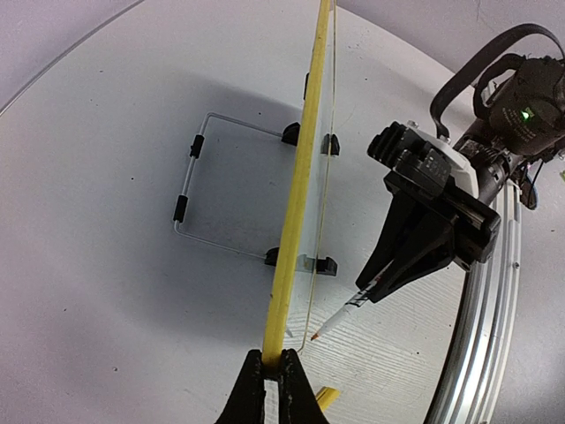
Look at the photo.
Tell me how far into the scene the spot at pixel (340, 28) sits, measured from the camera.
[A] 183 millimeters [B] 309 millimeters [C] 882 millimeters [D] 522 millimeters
D

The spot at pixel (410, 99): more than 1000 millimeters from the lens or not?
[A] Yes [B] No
B

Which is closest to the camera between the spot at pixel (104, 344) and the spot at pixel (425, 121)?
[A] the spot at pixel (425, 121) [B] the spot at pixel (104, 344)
B

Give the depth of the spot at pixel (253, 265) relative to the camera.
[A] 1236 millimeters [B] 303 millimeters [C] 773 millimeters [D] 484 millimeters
B

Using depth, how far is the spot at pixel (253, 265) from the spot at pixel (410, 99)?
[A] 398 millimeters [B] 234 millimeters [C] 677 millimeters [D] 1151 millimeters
A

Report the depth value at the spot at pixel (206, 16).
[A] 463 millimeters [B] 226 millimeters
A

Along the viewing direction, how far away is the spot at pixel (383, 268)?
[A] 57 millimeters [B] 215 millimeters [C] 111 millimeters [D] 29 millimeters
B

